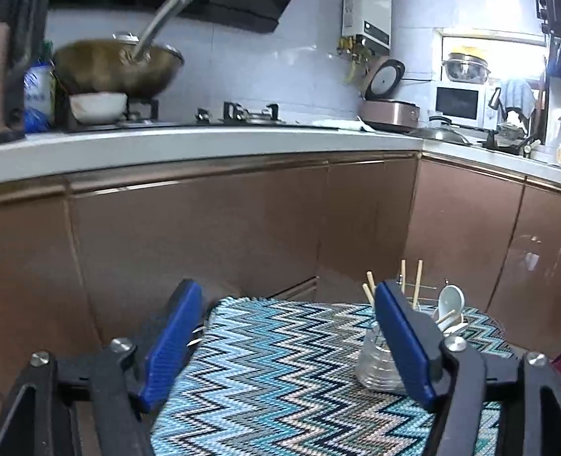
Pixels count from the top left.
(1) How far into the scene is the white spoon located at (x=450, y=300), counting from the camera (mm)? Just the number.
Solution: 370
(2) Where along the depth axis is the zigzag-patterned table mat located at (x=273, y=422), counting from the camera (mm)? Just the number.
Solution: 352
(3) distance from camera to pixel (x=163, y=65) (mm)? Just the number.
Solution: 540
